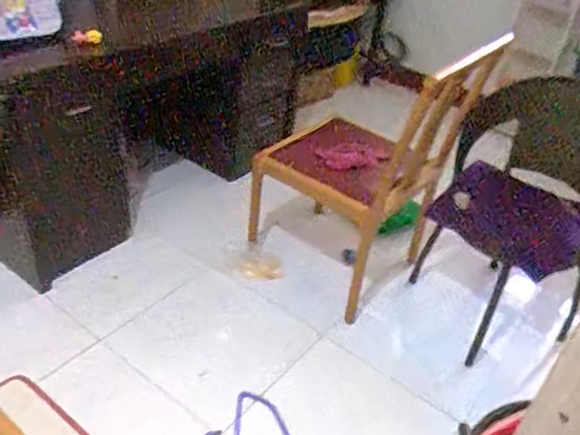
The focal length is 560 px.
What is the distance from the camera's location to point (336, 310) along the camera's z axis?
1.927m

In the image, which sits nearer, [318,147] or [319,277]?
[318,147]

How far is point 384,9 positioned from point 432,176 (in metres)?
1.220

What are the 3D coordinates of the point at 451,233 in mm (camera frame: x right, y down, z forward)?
(543, 54, 1902)

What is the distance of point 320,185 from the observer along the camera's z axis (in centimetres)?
172.4

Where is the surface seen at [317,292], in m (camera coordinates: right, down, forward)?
(0.097, 0.260, 1.949)

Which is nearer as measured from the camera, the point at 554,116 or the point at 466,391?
the point at 466,391

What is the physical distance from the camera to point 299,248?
195.3 centimetres

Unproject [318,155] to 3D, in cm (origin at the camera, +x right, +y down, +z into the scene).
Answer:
(8.7, -18.8, 171.5)

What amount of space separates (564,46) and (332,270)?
1526mm

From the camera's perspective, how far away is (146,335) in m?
1.726

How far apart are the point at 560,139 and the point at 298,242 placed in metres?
0.946

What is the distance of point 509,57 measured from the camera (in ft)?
8.246

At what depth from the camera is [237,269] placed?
6.260ft

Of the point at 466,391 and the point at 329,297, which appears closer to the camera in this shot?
the point at 466,391

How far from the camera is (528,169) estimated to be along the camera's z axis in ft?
6.179

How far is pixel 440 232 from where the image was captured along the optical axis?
1.900 meters

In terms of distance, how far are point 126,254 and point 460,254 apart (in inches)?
43.58

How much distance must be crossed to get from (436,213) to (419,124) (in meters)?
0.486

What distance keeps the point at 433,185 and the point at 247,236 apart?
0.644 meters

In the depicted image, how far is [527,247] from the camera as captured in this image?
1.891m
